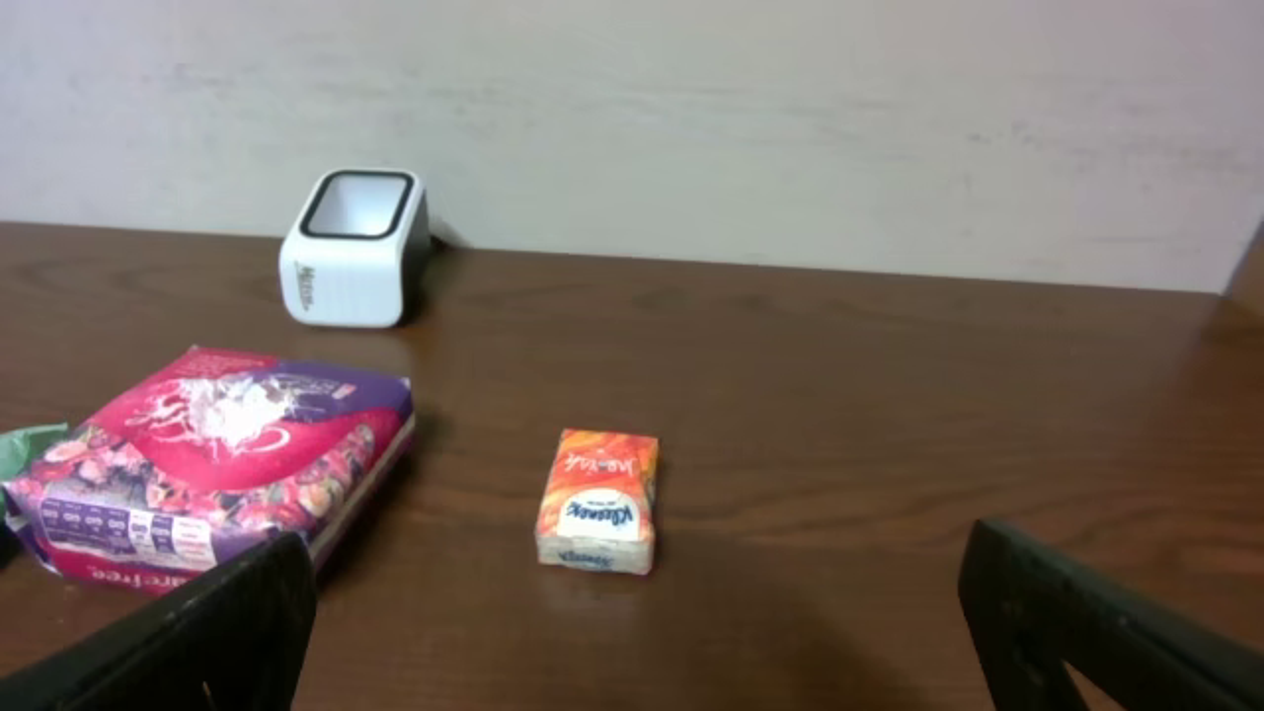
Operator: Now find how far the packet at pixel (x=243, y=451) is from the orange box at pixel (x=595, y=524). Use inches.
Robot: 6.1
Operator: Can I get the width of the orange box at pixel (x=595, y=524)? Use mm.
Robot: 49
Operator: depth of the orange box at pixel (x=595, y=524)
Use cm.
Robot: 28.7
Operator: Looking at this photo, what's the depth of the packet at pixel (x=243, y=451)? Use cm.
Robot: 27.6
